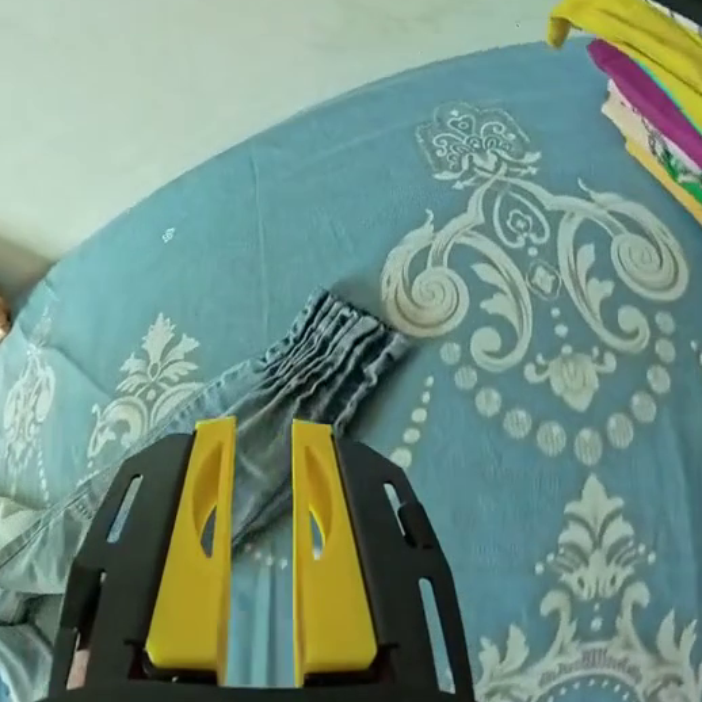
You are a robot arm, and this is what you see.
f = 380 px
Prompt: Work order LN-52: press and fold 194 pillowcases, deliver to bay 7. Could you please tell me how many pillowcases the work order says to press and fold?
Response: 194 pillowcases

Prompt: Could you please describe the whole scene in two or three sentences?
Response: A gripper with yellow jaws and black outer parts is positioned above a blue cloth decorated with pale scrolls, leaves and beads. A denim garment with a gathered end lies on the cloth, reaching in from the left. A stack of brightly coloured folded fabric sits at the upper right, and a pale surface is visible beyond the cloth.

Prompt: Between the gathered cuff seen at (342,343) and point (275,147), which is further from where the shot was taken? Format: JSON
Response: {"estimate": "point (275,147)"}

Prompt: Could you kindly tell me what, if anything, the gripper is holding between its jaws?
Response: The jaws are open and do not appear to be holding anything.

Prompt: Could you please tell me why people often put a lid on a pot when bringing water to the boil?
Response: A lid keeps heat and steam in, so the water boils sooner.

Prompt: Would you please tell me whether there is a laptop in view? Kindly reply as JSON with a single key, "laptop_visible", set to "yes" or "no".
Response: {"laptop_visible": "no"}

